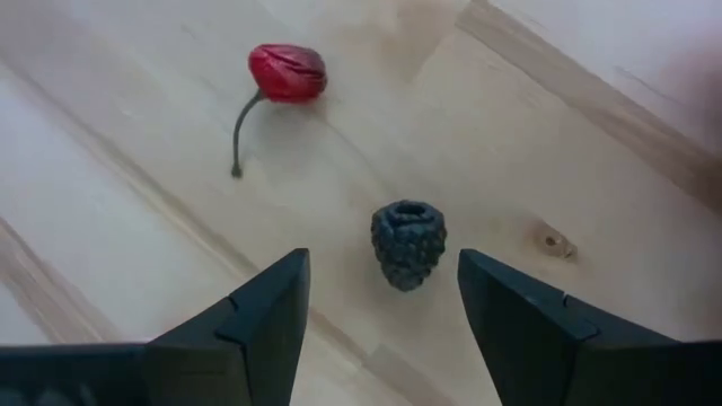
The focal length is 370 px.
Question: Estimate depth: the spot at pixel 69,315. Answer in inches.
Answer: Maybe 5.8 inches.

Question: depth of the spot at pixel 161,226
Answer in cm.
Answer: I'd estimate 13.8 centimetres.

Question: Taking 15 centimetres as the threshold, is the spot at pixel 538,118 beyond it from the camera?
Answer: nope

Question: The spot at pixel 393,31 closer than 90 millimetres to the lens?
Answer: nope

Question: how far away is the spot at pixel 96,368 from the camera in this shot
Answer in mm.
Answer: It's roughly 35 millimetres from the lens.

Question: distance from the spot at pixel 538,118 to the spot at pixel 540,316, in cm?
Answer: Around 6.9 centimetres.

